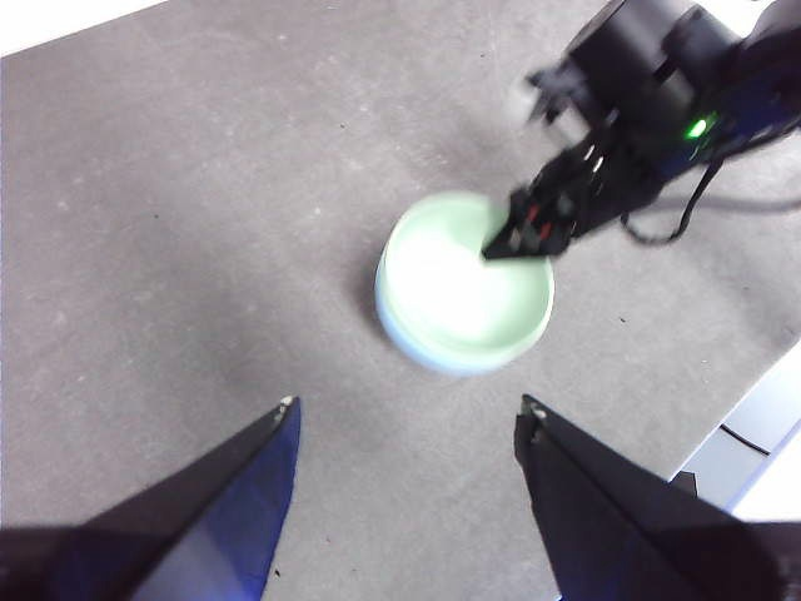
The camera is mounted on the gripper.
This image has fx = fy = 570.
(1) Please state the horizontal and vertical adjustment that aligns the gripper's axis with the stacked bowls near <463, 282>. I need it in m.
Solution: 0.046 m to the right, then 0.084 m down
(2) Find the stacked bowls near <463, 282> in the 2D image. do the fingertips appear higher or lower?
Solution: lower
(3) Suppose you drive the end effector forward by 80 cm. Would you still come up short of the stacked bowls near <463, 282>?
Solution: no
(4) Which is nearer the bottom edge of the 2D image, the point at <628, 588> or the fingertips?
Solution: the point at <628, 588>
